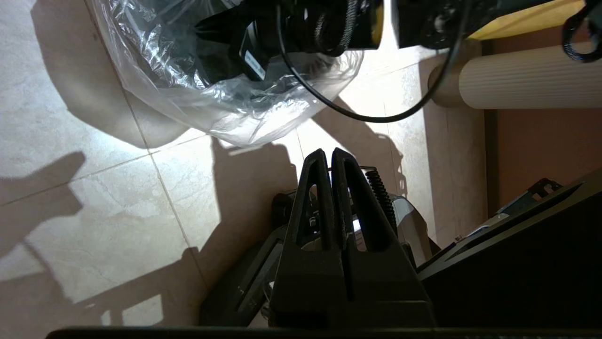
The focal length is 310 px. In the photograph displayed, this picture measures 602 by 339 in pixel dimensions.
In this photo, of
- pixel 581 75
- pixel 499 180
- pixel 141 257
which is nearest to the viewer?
pixel 141 257

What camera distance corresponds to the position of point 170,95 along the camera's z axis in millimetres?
252

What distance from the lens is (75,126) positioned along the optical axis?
467 millimetres

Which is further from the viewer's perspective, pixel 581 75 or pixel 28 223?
pixel 581 75

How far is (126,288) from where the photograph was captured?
0.541 metres

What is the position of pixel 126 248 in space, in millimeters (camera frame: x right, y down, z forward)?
(-307, 127, 533)

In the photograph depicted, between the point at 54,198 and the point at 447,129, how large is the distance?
1.071 meters

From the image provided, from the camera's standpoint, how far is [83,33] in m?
0.456

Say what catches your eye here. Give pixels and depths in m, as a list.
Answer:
- new bag [225, 108]: 0.285 m

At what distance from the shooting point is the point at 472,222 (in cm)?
125.5

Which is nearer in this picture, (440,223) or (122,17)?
(122,17)

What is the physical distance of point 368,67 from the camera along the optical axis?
0.804 metres

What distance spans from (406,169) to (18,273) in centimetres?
91.3

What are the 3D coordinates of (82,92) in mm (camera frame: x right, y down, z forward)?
(-337, -127, 466)

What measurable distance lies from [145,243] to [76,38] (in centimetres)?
34.4

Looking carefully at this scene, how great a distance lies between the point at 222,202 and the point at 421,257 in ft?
1.347

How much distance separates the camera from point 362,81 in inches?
31.47

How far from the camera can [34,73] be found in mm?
432
